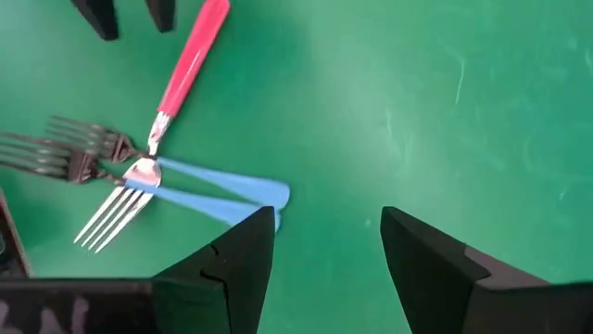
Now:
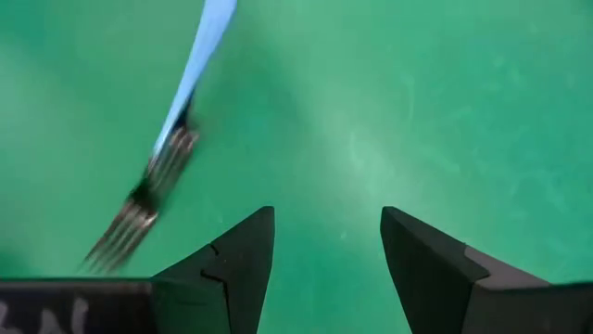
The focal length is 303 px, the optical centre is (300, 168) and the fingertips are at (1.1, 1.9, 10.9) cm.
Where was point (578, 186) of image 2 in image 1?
out of view
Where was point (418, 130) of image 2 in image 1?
[463, 117]
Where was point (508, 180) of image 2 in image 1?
[558, 180]
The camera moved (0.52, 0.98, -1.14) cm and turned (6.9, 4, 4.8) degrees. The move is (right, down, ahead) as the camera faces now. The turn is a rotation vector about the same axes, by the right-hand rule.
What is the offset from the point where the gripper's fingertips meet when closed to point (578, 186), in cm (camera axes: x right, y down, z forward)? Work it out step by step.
Same point in image 1: out of view, so can't triangulate
Depth by eye ≈ 21.1 cm
Right of the camera ≈ 19.7 cm
Down from the camera ≈ 1.3 cm
Offset = (right, down, depth) − fingertips = (19.7, 1.3, 21.1) − (1.1, 1.9, 10.9) = (18.6, -0.6, 10.2) cm
Between the fingers? no
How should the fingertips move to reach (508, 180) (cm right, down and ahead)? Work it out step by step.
Same point in image 1: (558, 180)
Lens distortion: small
With the camera's turn undone = (558, 180) rotated by (-6.9, -4, -4.8) degrees = (527, 195)
Parallax in x = 527 − 508 = 19 px
Pixels from centre = 527 − 300 = 227 px
Depth = (focal length × move right − pixels from centre × move ahead) / parallax = (303 × 0.52 − 227 × (-1.14)) / 19 = (157.56 − (-258.78)) / 19 = 416.34 / 19 = 21.9 cm
Right of the camera ≈ 15.2 cm
Down from the camera ≈ 0.9 cm
Offset = (right, down, depth) − fingertips = (15.2, 0.9, 21.9) − (1.1, 1.9, 10.9) = (14.1, -1.0, 11.0) cm
Between the fingers? no
